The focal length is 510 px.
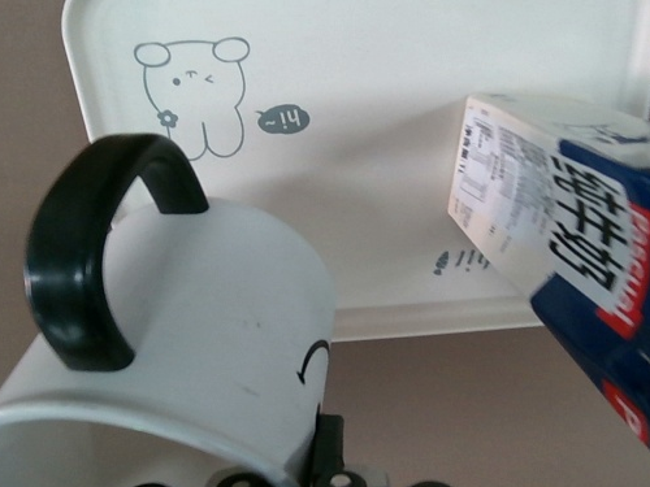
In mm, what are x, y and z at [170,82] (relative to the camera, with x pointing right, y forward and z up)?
(-82, 271, 86)

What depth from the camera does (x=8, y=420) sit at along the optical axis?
108mm

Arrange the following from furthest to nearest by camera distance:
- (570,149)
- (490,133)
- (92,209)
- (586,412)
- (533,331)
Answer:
(586,412), (533,331), (490,133), (570,149), (92,209)

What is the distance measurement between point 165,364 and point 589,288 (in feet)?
0.481

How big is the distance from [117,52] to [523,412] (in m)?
0.355

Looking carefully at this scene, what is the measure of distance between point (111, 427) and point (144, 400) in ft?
0.262

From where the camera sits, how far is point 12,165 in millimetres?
288

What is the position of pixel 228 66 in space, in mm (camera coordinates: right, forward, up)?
(-51, 268, 93)

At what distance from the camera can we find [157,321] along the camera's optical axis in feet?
0.411

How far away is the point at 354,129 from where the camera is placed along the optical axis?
0.928ft

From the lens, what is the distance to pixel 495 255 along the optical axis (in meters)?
0.241

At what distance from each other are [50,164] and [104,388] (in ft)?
0.728

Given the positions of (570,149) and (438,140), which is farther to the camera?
(438,140)

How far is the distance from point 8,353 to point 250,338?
28.1cm

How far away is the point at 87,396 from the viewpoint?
10.8 cm

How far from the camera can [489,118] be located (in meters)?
0.247

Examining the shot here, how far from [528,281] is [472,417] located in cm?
19.4

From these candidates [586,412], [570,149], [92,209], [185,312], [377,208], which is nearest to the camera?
[92,209]

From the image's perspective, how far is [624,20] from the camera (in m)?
0.262

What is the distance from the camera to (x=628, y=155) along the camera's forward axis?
0.166 meters

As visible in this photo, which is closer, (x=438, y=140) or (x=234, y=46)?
(x=234, y=46)

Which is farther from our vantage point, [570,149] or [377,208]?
[377,208]

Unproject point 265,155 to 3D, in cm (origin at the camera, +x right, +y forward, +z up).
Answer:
(-3.3, 28.7, 5.0)
